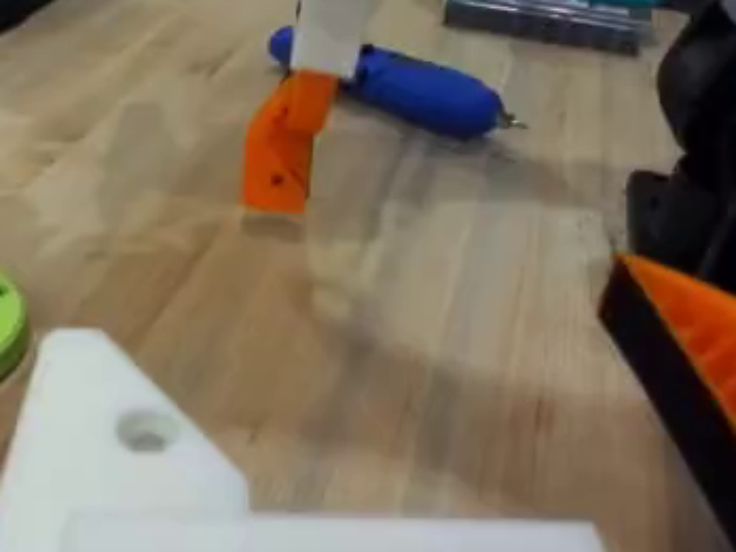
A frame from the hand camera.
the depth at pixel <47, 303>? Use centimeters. 40.1 cm.
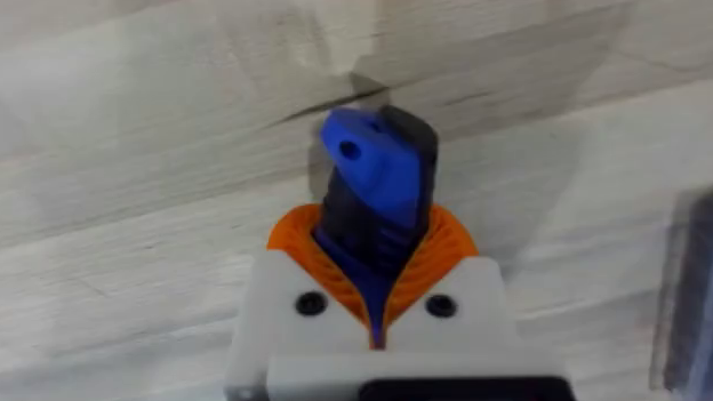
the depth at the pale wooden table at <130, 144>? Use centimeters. 20.4 cm.
